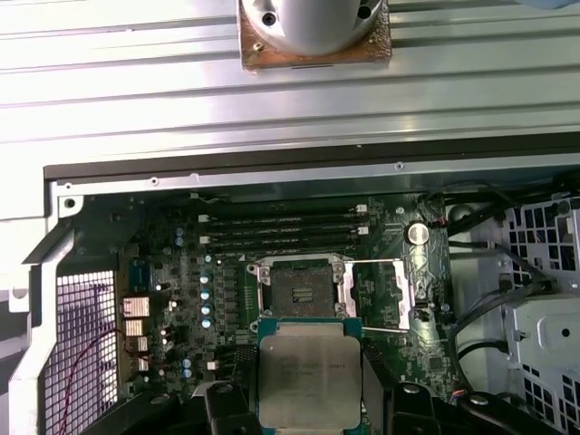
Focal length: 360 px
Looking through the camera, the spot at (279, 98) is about 38.0 cm away.
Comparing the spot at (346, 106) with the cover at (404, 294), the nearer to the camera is the cover at (404, 294).
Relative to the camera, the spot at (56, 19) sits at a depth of 39.0 cm.
